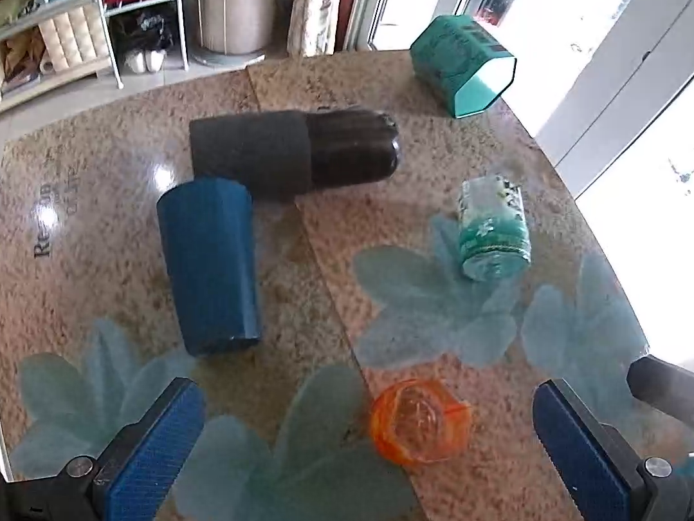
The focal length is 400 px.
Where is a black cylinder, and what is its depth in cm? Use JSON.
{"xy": [296, 152], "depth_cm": 29.3}
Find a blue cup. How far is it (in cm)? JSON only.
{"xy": [210, 262], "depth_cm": 24.8}
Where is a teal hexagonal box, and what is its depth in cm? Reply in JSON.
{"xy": [460, 66], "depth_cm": 38.3}
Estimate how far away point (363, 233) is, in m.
0.355
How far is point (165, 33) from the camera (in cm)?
124.7
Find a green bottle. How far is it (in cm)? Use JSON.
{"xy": [494, 230], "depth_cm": 31.3}
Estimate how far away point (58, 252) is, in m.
0.277
